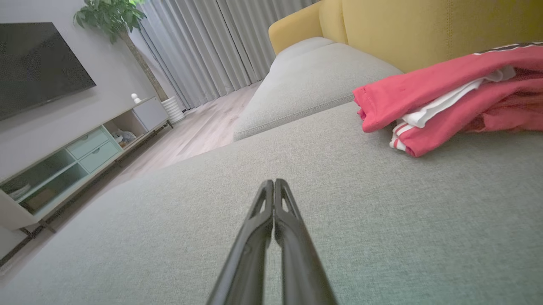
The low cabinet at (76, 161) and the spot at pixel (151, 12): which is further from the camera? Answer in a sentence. I'd go with the spot at pixel (151, 12).
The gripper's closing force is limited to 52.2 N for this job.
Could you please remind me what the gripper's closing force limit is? 52.2 N
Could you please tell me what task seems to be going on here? A gripper seems to be handling or tidying clothing on a sofa.
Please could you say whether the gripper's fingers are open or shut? Shut, with the tips together
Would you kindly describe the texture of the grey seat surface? It has a fine, speckled woven fabric texture.
